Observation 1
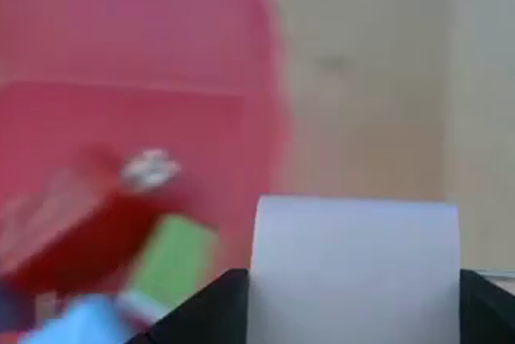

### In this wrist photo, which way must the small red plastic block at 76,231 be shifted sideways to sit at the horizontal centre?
Right

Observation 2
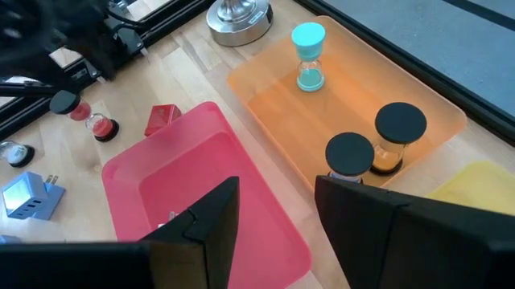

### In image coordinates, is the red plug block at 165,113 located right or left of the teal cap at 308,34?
Left

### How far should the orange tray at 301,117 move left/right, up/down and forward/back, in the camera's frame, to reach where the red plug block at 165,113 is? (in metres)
Left: 0.22 metres / up: 0.01 metres / forward: 0.03 metres

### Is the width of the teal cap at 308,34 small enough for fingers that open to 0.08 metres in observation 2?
Yes

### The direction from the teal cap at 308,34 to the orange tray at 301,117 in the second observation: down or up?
Down

